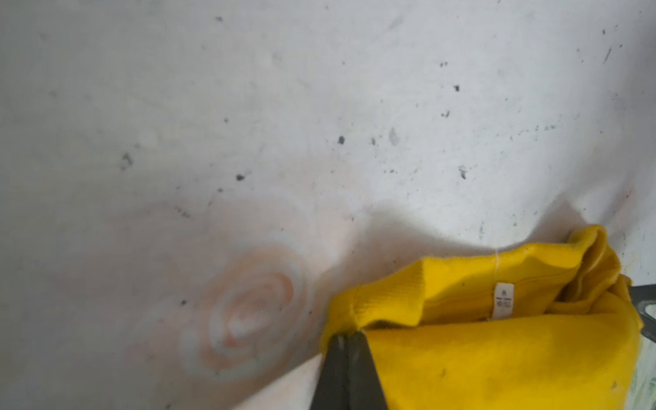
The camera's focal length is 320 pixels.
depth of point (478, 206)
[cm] 13.1 cm
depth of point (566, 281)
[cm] 16.9 cm
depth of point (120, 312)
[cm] 7.4 cm
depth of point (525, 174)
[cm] 14.5 cm
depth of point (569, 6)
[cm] 13.6 cm
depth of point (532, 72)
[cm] 13.1 cm
